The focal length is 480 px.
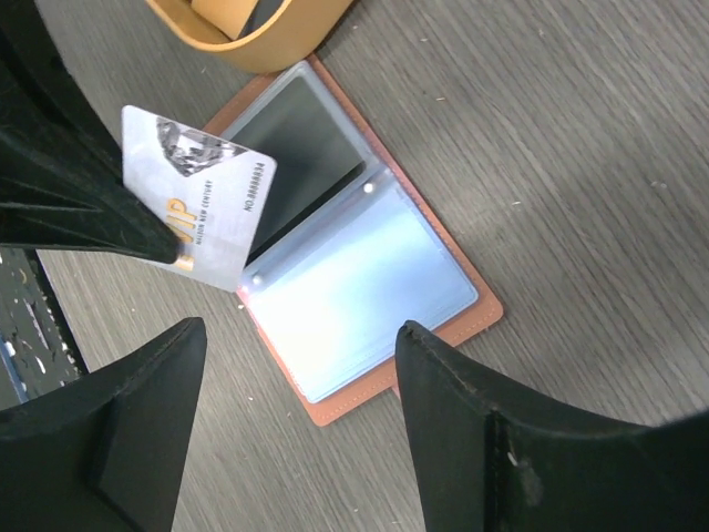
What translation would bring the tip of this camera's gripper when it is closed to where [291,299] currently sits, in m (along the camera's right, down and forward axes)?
(-0.012, -0.004, 0.079)

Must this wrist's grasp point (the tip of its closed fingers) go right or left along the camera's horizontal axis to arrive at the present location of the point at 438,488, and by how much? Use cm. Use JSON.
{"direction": "right", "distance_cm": 3.6}

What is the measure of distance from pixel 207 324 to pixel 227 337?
15 millimetres

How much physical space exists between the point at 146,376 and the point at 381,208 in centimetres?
13.6

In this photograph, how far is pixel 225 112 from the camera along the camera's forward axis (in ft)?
0.776

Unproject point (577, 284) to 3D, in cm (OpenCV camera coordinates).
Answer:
(8.6, 0.7, 19.4)

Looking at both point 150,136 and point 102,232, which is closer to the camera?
point 150,136

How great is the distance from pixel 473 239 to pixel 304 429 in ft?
0.410

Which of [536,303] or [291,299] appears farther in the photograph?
[291,299]

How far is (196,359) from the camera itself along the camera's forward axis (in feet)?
0.437

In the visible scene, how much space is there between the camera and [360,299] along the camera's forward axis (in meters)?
0.216

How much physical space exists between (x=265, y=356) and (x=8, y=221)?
0.132 meters

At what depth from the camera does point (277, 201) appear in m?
0.221

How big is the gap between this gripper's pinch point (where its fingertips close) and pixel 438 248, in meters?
0.081

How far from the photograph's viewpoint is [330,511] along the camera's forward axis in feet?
0.781

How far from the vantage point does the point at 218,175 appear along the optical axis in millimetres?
165

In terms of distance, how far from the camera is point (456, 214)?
209 mm

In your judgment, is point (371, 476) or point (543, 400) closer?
point (543, 400)

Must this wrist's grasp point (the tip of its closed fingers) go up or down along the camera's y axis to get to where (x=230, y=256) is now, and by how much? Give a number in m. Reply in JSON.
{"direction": "up", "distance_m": 0.024}

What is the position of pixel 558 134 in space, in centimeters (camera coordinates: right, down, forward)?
(7.8, -5.1, 19.3)

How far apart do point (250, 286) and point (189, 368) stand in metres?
0.109

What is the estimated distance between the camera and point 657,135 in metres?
0.182

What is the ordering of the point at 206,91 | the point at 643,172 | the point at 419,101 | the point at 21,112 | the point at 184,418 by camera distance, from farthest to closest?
the point at 206,91
the point at 419,101
the point at 643,172
the point at 21,112
the point at 184,418

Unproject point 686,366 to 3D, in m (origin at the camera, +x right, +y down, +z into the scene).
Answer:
(0.119, 0.036, 0.184)

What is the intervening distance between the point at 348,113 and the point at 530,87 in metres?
0.075

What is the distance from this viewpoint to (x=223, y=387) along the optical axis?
0.256 metres

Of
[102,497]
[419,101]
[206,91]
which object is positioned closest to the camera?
[102,497]
